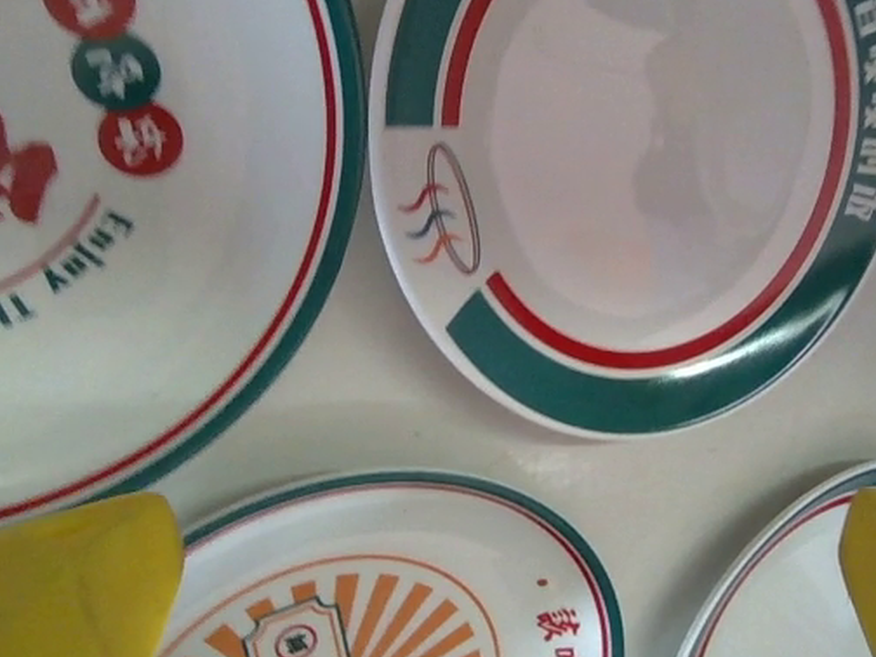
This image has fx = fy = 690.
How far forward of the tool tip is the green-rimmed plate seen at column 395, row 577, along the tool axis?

6.8cm.

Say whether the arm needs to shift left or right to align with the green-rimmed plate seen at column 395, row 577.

Left.

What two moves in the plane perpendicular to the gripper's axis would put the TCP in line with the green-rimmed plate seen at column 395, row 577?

Left: 3.1cm, down: 9.1cm.

